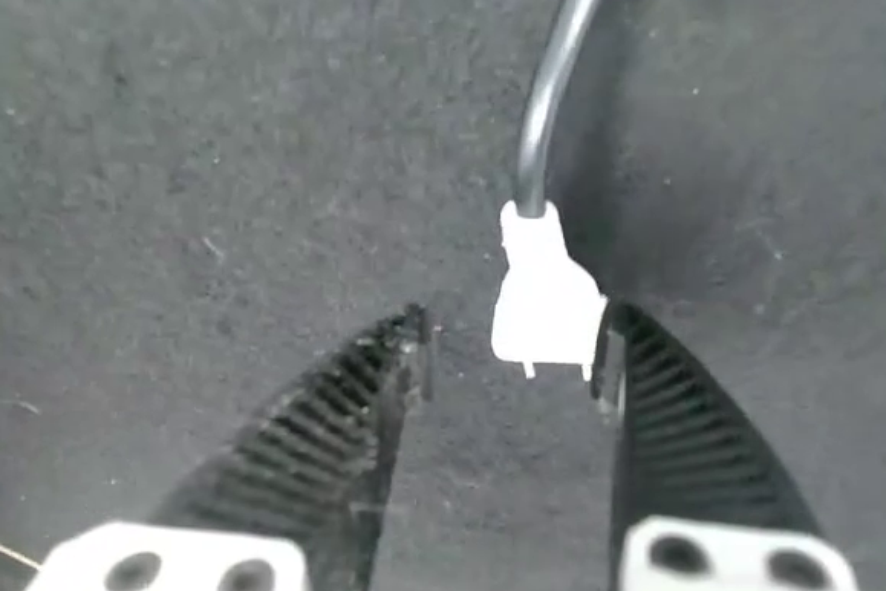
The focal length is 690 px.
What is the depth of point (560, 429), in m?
0.172
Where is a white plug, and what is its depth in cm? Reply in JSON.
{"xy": [548, 311], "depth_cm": 12.5}
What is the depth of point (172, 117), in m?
0.133
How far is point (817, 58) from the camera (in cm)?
11.4
